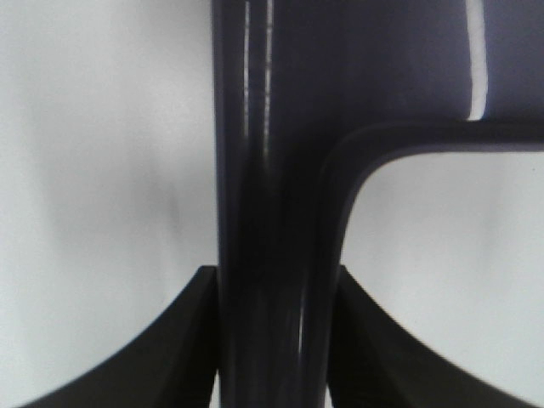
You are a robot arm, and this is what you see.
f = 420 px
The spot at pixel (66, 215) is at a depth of 154 millimetres.
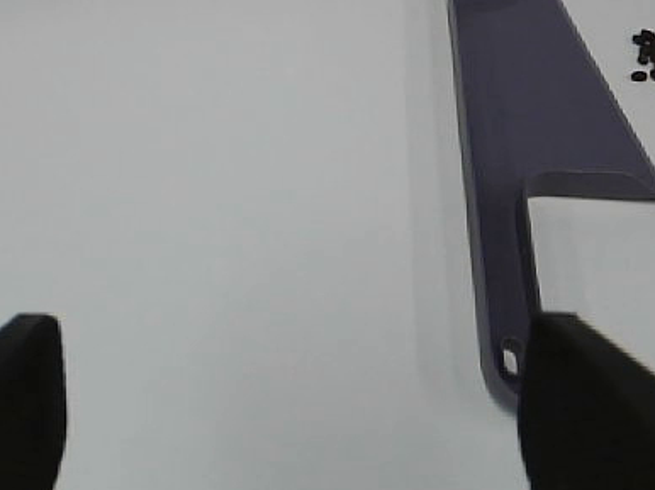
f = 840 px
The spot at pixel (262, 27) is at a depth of 519 millimetres.
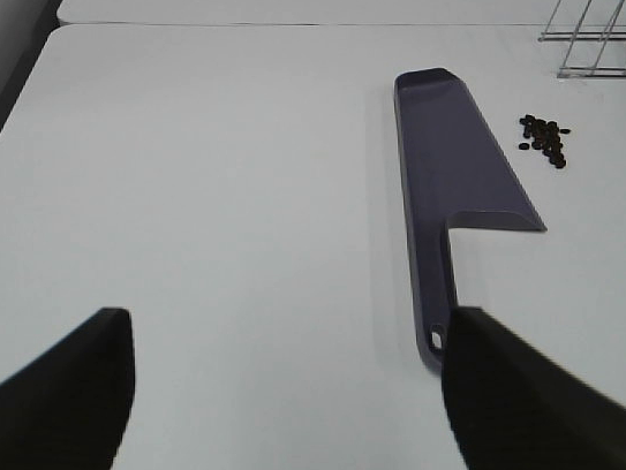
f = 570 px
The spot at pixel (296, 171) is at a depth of 479 millimetres.
